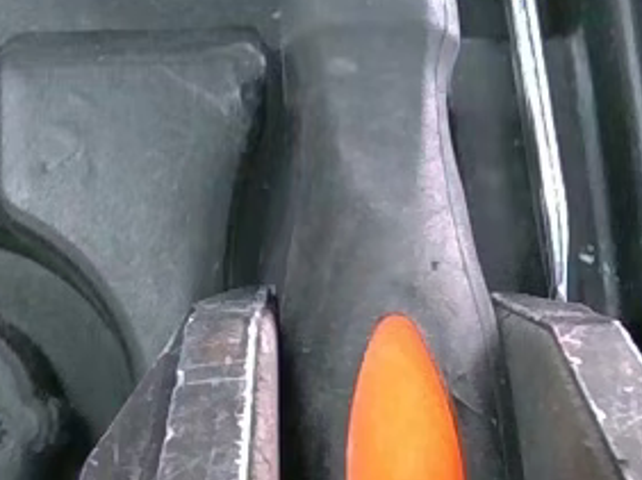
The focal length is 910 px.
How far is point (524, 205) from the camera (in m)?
0.124
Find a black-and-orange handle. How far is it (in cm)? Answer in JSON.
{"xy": [385, 367], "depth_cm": 8.3}
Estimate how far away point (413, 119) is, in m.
0.095
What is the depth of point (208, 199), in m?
0.109
